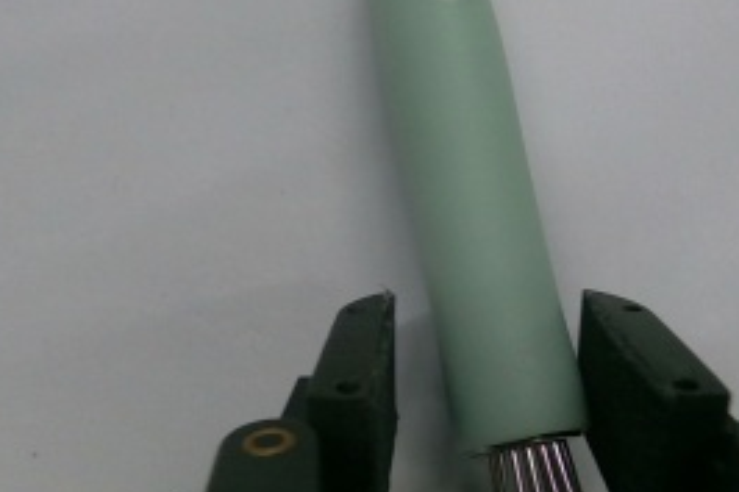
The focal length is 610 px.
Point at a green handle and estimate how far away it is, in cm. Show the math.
Location: (509, 357)
Endpoints: (415, 216), (532, 191)
Size in the image = √((532 − 415)² + (216 − 191)²) = 120 px
Physical size ≈ 1.8 cm
Distance = focal length × physical size ÷ size in the image = 610 × 1.8 ÷ 120 = 9.2 cm
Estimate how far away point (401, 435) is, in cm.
10.9
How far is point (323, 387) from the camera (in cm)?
7.2
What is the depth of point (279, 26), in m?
0.128
